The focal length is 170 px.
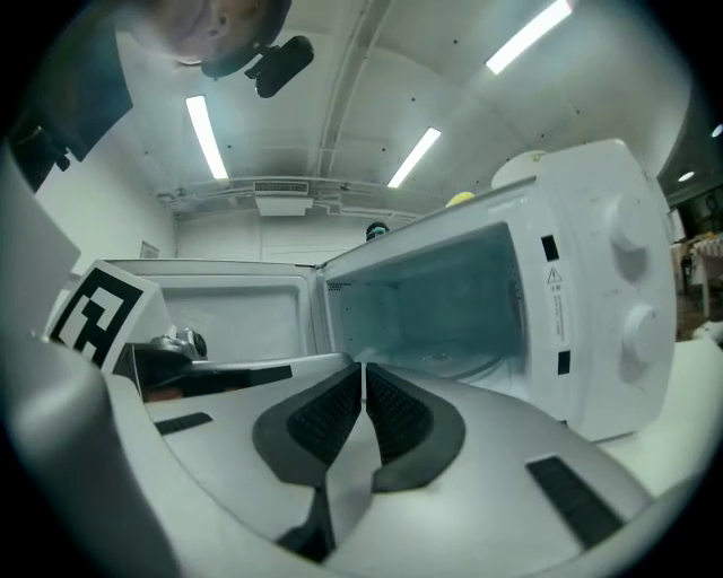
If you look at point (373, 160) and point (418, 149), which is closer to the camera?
point (418, 149)

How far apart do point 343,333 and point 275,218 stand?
346.8cm

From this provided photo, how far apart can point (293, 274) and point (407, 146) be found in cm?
337.2

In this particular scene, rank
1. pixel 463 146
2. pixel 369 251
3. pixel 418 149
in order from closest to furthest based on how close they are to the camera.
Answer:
1. pixel 369 251
2. pixel 418 149
3. pixel 463 146

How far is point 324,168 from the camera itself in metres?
2.60

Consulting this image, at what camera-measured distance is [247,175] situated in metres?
2.33

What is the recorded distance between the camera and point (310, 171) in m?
2.58

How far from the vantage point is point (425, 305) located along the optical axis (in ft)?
1.43

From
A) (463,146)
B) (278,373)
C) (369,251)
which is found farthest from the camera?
(463,146)

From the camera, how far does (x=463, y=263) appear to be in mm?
362

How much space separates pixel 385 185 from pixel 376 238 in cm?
299.4

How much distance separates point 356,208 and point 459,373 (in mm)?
3404

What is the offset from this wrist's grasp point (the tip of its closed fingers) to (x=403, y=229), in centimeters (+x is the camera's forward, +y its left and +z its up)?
(8.9, -5.5, 12.1)

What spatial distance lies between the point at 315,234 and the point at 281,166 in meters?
1.38

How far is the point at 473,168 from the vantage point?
2847 mm

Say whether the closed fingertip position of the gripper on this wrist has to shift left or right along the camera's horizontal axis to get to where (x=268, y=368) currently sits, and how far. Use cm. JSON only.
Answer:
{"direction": "left", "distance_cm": 4.5}

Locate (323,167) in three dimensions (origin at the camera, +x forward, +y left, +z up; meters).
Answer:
(2.573, 0.704, 2.066)

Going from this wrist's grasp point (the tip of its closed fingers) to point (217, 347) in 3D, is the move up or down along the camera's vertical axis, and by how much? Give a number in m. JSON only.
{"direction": "down", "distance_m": 0.028}

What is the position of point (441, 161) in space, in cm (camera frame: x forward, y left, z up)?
(275.1, -152.6, 245.4)

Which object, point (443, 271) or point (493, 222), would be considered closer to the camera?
point (493, 222)

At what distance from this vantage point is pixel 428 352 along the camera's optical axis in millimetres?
319

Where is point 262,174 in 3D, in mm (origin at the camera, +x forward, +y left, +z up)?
(2400, 1775, 1956)

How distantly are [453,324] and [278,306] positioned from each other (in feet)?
1.27

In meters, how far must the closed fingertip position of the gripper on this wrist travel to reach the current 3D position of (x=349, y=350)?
0.23

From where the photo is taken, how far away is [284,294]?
0.847ft

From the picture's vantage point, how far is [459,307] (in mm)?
378
